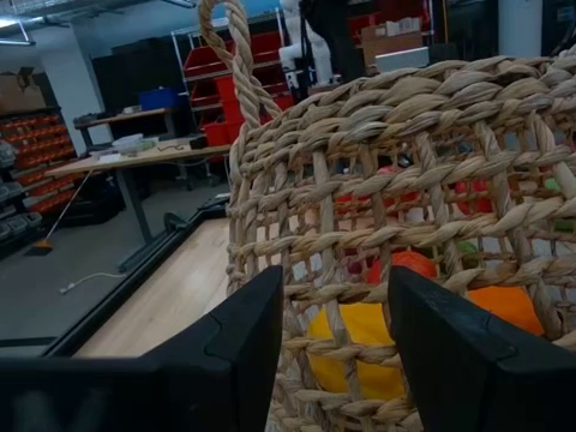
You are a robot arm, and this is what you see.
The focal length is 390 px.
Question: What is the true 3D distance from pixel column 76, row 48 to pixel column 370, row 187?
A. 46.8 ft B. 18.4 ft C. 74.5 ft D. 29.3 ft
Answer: B.

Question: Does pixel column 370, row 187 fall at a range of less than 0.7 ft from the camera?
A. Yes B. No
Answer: A.

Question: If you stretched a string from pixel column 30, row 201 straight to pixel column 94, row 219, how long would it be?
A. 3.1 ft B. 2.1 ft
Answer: B.

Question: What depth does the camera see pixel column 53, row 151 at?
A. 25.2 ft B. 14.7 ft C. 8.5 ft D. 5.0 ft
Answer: B.

